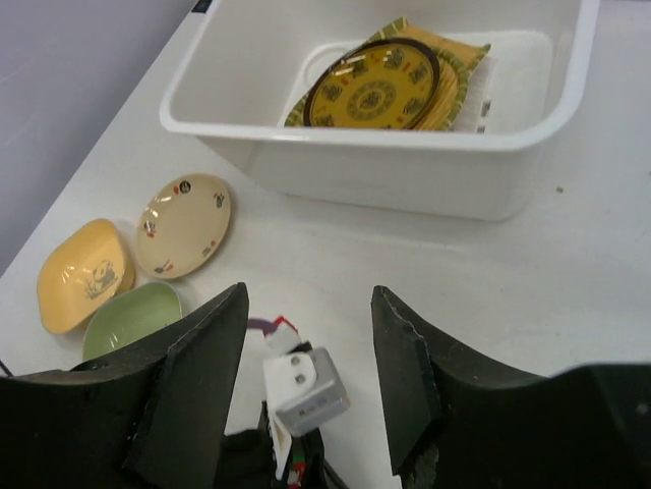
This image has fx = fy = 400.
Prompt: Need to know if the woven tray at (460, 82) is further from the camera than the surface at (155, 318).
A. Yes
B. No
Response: B.

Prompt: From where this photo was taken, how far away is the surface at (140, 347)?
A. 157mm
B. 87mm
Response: B.

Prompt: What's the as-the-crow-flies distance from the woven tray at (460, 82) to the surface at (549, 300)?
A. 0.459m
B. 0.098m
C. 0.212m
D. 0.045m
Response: C.

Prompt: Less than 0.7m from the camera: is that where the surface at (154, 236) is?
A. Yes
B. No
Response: A.

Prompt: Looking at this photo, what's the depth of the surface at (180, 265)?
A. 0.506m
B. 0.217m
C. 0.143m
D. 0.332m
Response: A.

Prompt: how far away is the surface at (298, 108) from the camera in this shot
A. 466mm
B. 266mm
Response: A.

